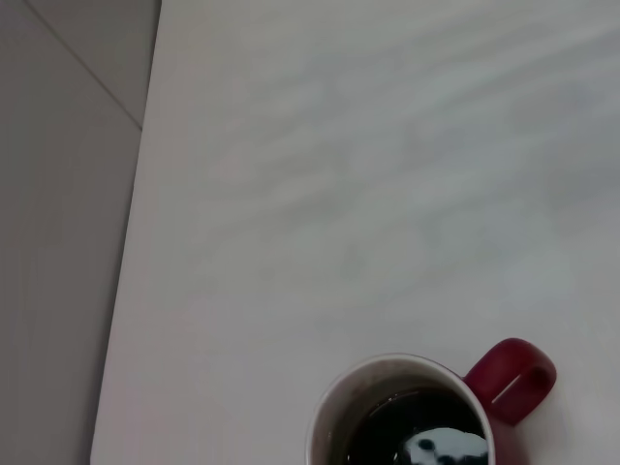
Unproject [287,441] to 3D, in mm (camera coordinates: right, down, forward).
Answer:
(-9, 119, 343)

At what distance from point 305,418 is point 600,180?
0.222 meters

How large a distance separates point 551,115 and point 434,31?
131 mm

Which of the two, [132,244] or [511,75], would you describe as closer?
[511,75]

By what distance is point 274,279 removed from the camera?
40.6cm

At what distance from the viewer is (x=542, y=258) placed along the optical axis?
0.340m

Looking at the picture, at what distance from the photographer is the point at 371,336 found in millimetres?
356

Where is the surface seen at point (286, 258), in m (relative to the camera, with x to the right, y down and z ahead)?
(-0.012, 0.016, 0.412)

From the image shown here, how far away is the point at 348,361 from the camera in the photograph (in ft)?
1.160

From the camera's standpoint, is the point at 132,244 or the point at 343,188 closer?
the point at 343,188

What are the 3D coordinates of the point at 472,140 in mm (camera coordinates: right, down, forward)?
(114, -64, 401)

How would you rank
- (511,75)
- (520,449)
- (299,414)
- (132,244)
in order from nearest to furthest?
(520,449), (299,414), (511,75), (132,244)

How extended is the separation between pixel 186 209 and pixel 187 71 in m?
0.171

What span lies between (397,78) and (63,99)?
0.850 ft

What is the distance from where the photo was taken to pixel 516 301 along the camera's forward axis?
33.2 cm

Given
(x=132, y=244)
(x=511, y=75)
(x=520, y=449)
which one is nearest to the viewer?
(x=520, y=449)

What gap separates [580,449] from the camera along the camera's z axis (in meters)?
0.283

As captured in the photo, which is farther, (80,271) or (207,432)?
(80,271)

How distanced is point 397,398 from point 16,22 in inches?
14.70

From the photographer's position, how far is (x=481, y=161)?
389 millimetres

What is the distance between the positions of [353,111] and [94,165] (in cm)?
21.1

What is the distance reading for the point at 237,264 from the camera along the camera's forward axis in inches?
16.76

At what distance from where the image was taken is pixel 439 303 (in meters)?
0.350
